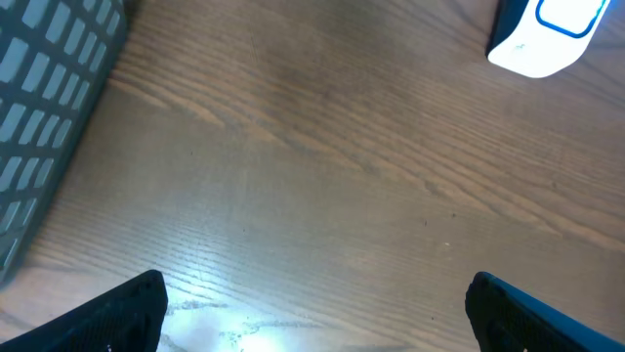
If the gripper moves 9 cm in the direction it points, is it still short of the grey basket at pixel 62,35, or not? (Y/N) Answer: Y
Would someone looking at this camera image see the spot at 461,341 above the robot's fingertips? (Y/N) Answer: N
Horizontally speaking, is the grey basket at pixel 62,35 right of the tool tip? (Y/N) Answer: N
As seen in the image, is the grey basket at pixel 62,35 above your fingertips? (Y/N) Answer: Y
